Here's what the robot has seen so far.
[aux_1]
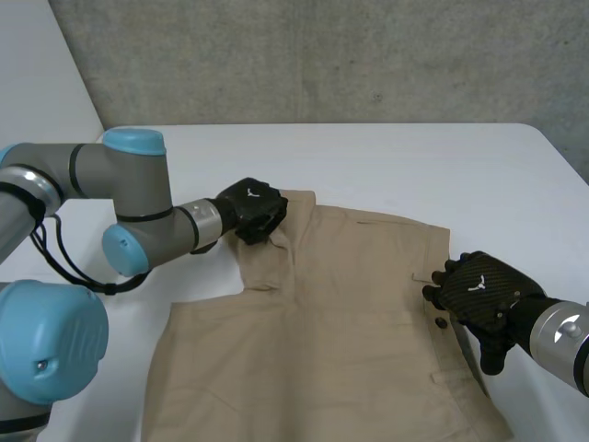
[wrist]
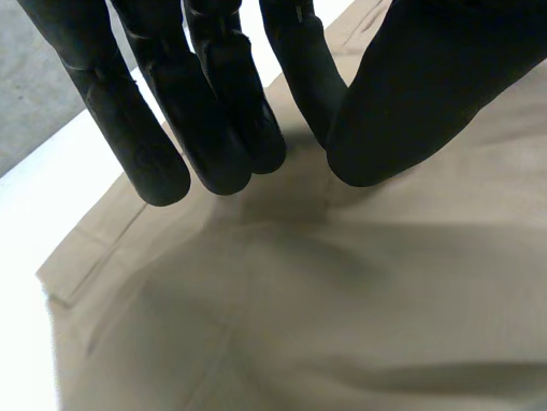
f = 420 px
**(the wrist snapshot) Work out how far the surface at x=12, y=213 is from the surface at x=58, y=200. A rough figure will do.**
62 millimetres

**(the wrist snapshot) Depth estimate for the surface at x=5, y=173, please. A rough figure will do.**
482 millimetres

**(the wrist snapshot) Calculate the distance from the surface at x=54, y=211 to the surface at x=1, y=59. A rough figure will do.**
280 millimetres

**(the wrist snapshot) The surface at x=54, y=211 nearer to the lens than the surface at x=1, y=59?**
Yes

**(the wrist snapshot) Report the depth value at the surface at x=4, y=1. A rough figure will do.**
484 millimetres

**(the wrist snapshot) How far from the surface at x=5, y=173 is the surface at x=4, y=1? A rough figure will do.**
202 millimetres

